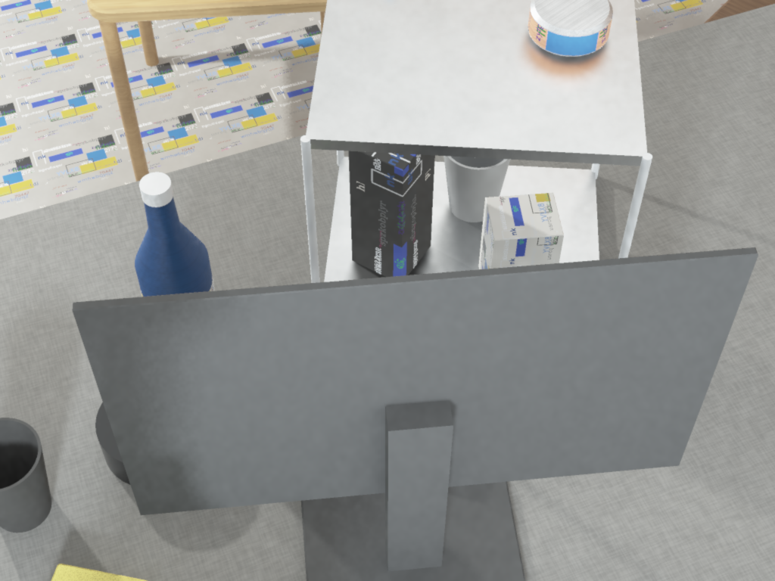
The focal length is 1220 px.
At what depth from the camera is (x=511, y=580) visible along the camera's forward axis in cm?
122.7

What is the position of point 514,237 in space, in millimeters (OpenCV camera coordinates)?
(139, -58, 1339)

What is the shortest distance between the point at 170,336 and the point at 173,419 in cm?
11.8

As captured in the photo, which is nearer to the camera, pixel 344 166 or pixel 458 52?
pixel 458 52

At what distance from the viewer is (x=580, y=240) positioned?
4.922 ft

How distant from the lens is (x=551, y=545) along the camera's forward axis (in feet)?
4.14

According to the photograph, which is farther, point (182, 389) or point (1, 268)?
point (1, 268)

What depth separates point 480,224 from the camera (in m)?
1.52

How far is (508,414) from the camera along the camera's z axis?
1.07m

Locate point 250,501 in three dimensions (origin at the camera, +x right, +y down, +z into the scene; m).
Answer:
(-0.129, 0.198, 1.143)

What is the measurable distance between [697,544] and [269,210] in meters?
0.66

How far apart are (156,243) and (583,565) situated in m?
0.54

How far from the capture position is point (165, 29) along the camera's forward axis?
269.0cm

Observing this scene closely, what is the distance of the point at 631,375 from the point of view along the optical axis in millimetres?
1041

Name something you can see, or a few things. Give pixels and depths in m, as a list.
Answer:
- can (570, 26): 1.233 m

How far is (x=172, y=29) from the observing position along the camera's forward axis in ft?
8.82

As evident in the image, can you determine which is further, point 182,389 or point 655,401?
point 655,401

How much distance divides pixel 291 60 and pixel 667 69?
1.11 m
